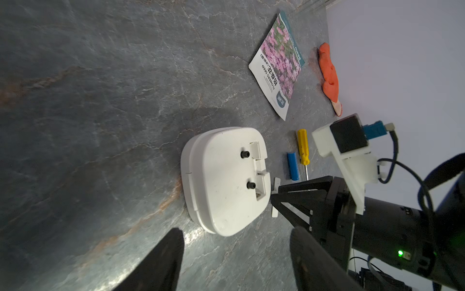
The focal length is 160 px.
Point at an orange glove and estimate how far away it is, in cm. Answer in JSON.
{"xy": [331, 83], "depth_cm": 49.5}
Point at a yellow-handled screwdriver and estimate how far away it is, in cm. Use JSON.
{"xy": [302, 141], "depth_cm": 32.1}
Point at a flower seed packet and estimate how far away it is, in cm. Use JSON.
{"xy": [276, 63], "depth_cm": 27.4}
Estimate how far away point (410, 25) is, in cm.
46.6
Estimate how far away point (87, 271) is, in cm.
10.5
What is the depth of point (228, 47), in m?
0.208
